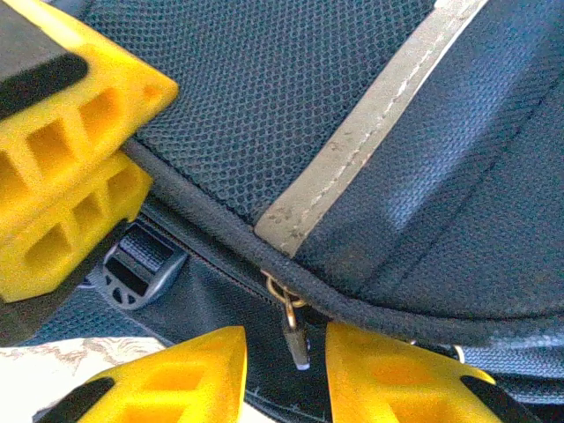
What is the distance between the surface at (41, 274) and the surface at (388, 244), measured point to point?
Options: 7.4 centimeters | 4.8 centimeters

7.4 centimeters

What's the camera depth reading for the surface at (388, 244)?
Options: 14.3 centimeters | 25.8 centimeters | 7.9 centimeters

7.9 centimeters

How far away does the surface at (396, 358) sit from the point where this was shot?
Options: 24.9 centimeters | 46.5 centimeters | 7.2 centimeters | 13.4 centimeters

7.2 centimeters

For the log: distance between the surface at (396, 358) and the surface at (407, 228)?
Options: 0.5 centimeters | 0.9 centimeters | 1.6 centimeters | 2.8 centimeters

2.8 centimeters

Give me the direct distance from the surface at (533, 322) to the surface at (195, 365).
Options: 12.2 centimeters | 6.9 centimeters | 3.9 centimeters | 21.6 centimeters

6.9 centimeters

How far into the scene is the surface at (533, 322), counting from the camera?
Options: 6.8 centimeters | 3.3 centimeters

6.8 centimeters

